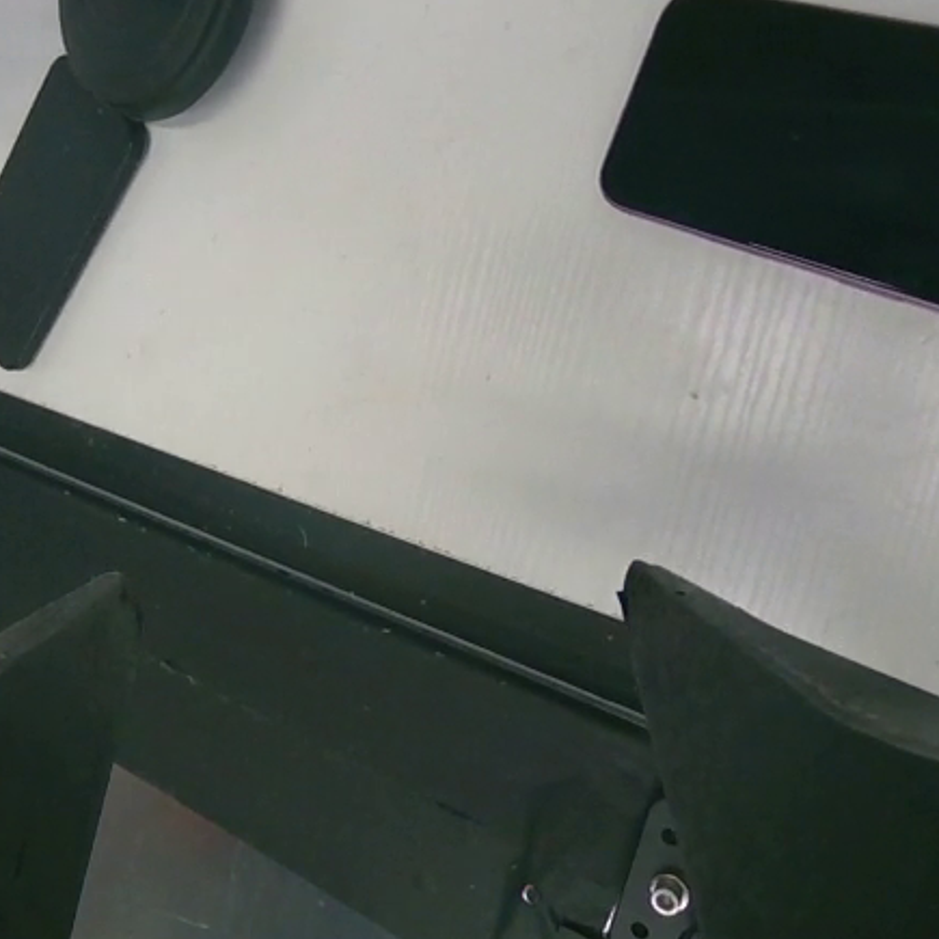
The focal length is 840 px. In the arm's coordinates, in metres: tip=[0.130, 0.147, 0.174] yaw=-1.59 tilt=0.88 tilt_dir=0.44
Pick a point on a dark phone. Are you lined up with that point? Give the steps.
Dark phone: pixel (892, 156)
Going straight down, the gripper lands at: (614, 479)
Error right in the image ≈ 0.079 m
Error up in the image ≈ 0.099 m
Image right, in the arm's axes = (cos(yaw), sin(yaw)) = (cos(-1.59), sin(-1.59)) = (-0.019, -1.000)
Image up, in the arm's axes = (-sin(yaw), cos(yaw)) = (1.000, -0.019)
Move = error right × image right + error up × image up = 0.079 × (-0.019, -1.000) + 0.099 × (1.000, -0.019) = (0.097, -0.081) m
Target = tip + move = (0.130, 0.147) + (0.097, -0.081) = (0.227, 0.066) m
Distance to move = √(0.097² + (-0.081)²) = 0.126 m
Lined up (within 0.02 m)? 0.126 ≥ 0.02, so no
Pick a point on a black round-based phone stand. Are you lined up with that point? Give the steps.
Black round-based phone stand: pixel (154, 37)
Going straight down, the gripper lands at: (614, 479)
Error right in the image ≈ -0.181 m
Error up in the image ≈ 0.173 m
Image right, in the arm's axes = (cos(yaw), sin(yaw)) = (cos(-1.59), sin(-1.59)) = (-0.019, -1.000)
Image up, in the arm's axes = (-sin(yaw), cos(yaw)) = (1.000, -0.019)
Move = error right × image right + error up × image up = -0.181 × (-0.019, -1.000) + 0.173 × (1.000, -0.019) = (0.176, 0.178) m
Target = tip + move = (0.130, 0.147) + (0.176, 0.178) = (0.306, 0.325) m
Distance to move = √(0.176² + 0.178²) = 0.250 m
Lined up (within 0.02 m)? 0.250 ≥ 0.02, so no
